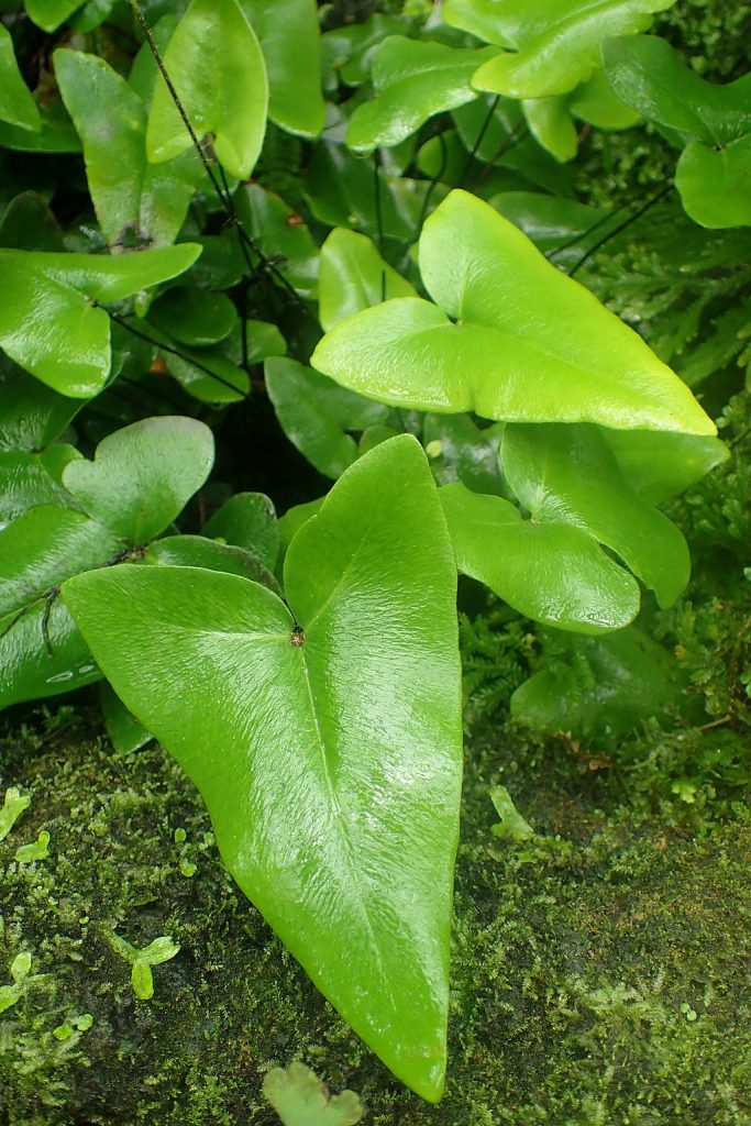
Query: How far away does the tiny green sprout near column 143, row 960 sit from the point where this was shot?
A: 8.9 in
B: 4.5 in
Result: B
